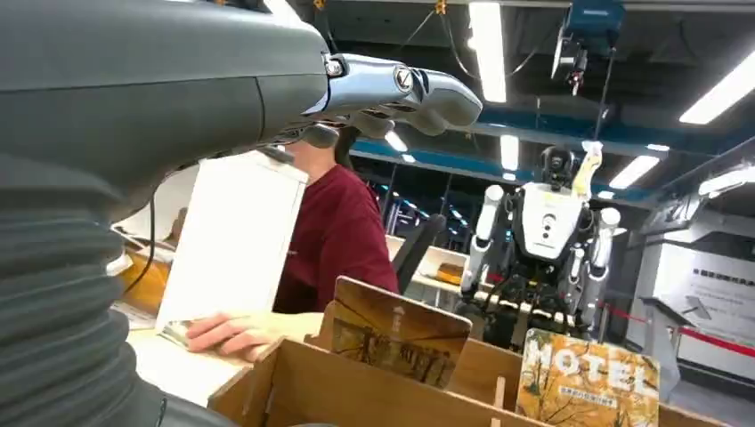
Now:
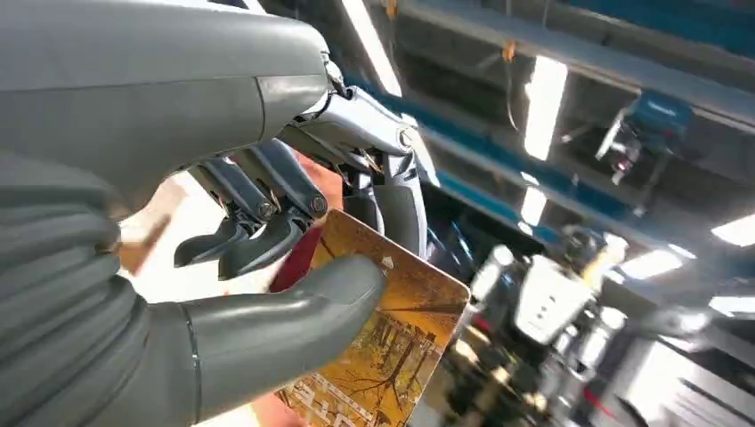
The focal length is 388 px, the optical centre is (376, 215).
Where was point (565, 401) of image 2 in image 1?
[593, 306]
